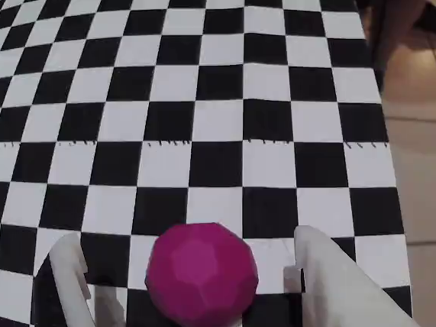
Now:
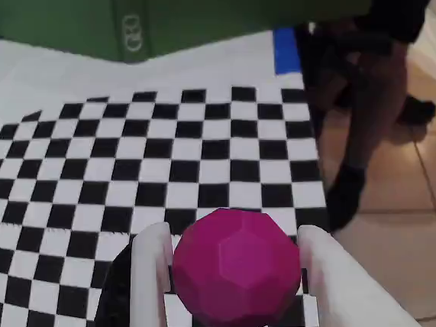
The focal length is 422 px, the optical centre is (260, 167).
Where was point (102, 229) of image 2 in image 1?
[60, 139]
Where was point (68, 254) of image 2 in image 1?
[14, 180]
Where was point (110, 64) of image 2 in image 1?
out of view
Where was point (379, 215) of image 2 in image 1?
[396, 122]
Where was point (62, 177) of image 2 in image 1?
[17, 74]
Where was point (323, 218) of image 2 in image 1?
[378, 119]
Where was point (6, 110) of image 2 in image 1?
out of view
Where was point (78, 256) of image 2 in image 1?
[26, 181]
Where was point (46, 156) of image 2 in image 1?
[3, 50]
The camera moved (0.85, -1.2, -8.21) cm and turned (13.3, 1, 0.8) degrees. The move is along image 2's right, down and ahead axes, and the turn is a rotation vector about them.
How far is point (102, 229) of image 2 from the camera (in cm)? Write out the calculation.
Same point in image 1: (60, 139)
Lens distortion: too large to triangulate
Depth ~ 24.1 cm
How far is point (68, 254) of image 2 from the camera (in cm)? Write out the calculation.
Same point in image 1: (14, 180)
Lens distortion: too large to triangulate
Depth ~ 22.6 cm
